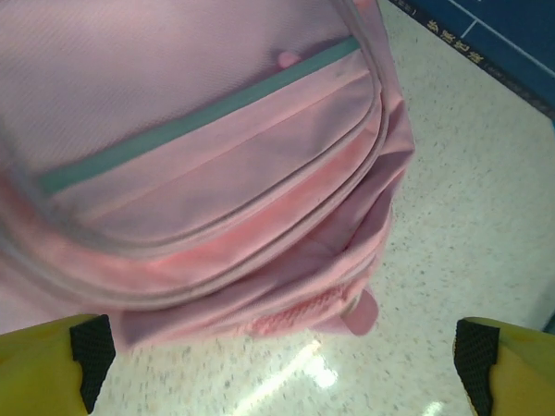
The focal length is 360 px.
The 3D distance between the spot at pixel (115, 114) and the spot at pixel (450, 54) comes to 392 millimeters.
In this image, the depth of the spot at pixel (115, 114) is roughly 169 millimeters.
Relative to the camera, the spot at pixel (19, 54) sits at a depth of 157 millimeters.
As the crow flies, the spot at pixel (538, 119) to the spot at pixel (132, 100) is 530 millimeters.
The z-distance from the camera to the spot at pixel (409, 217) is 341 millimeters.
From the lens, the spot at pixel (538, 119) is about 484 millimeters away.
